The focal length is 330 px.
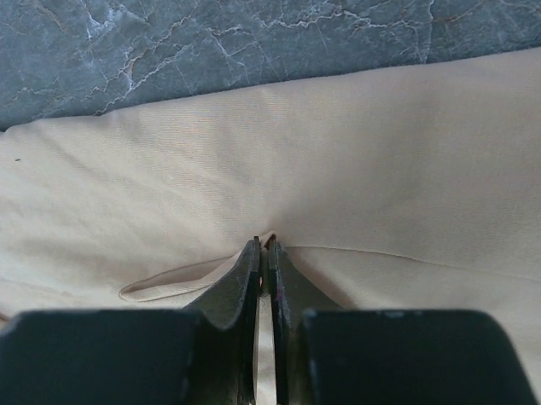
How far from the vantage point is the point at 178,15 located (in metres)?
0.146

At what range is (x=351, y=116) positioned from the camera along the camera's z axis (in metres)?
0.127

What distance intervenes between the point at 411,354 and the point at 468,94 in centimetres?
11.2

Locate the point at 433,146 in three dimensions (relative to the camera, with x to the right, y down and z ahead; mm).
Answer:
(60, -21, 122)

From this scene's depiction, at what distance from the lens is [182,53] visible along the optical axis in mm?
151

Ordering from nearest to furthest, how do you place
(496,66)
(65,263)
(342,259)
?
(496,66)
(342,259)
(65,263)

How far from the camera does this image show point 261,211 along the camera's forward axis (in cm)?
15.3

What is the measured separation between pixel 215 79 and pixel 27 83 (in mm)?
120

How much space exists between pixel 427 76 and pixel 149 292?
16.9 cm

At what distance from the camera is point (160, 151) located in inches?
6.13

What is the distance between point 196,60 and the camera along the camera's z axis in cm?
15.0

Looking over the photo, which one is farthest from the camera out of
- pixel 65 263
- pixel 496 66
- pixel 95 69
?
pixel 65 263

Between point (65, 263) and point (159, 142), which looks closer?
point (159, 142)

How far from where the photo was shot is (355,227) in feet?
0.461

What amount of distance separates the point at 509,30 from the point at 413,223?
0.073 meters

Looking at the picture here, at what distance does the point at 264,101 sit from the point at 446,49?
69 millimetres

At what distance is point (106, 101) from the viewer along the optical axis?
6.85 inches

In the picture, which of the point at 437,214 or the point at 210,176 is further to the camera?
the point at 210,176

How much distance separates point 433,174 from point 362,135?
3.0 cm

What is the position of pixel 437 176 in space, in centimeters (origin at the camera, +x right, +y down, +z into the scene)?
(6.3, -1.0, 12.5)

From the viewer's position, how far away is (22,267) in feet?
0.742

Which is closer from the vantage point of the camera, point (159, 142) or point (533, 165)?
point (533, 165)

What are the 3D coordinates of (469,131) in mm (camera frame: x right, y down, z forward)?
(70, -25, 117)
